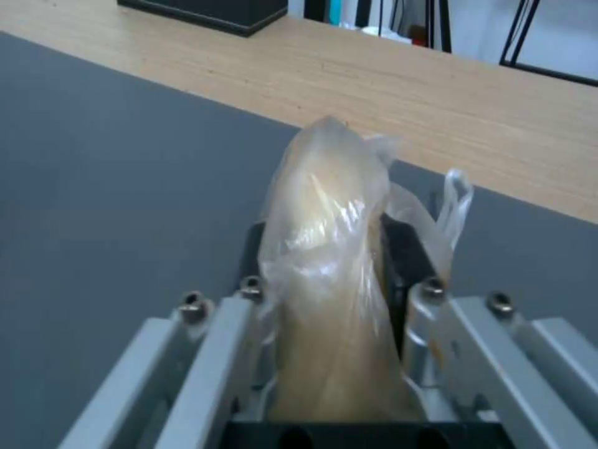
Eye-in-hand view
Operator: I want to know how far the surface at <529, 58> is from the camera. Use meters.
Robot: 2.187 meters.
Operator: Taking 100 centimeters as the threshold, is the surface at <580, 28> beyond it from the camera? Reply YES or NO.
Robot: YES.
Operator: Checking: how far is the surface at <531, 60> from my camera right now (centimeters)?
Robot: 218.6 centimeters.
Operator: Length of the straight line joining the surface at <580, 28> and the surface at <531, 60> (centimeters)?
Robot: 26.9 centimeters.
